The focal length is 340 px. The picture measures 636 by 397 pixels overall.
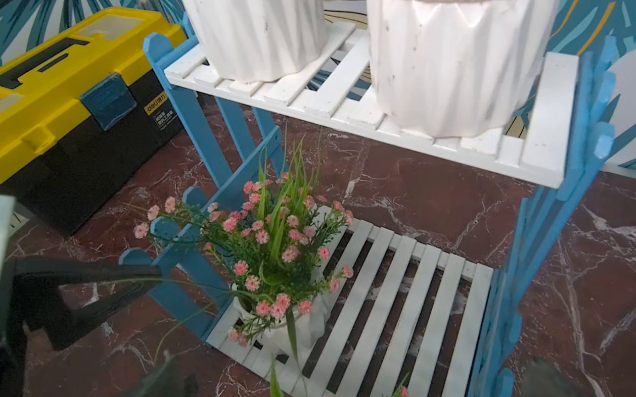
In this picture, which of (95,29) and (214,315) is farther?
(95,29)

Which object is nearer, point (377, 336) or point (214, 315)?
point (377, 336)

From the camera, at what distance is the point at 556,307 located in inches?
14.68

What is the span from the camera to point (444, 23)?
0.133 meters

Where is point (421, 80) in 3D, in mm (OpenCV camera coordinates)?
(49, -52, 155)

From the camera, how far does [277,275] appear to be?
0.881 ft

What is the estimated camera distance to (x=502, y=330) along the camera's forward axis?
234 millimetres

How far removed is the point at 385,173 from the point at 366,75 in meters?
0.310

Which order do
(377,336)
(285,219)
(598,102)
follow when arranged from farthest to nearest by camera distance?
(377,336) → (285,219) → (598,102)

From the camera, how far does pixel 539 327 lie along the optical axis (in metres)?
0.364

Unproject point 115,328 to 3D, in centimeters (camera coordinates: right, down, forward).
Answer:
(-24.9, 15.0, 46.0)

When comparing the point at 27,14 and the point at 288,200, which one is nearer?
the point at 288,200

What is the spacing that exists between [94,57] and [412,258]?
1.731 feet

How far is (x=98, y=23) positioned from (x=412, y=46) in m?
0.660

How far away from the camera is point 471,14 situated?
0.128 metres

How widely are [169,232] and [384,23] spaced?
265mm

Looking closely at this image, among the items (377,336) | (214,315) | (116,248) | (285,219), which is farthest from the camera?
(116,248)

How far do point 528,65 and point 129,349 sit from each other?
19.28 inches

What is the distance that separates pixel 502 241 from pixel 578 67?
28.4cm

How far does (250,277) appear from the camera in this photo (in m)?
0.277

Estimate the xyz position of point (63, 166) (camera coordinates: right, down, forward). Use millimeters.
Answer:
(-354, -43, 516)

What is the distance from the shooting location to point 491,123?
0.167 m

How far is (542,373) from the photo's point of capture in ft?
0.276
